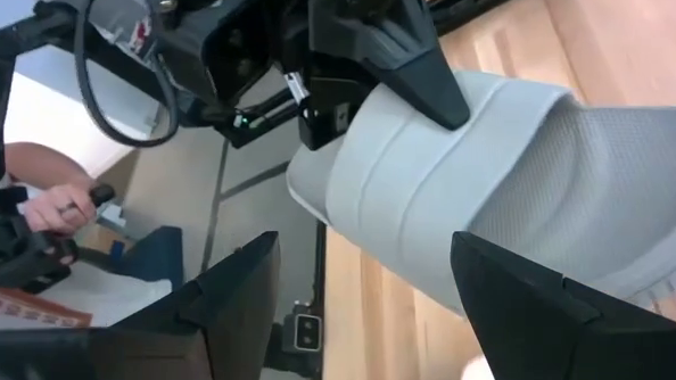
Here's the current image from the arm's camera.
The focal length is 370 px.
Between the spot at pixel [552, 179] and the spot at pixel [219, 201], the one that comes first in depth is the spot at pixel [552, 179].
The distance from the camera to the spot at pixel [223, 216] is 2.479m.
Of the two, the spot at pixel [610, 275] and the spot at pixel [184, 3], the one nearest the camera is the spot at pixel [610, 275].
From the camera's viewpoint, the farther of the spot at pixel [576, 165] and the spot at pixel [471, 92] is the spot at pixel [471, 92].
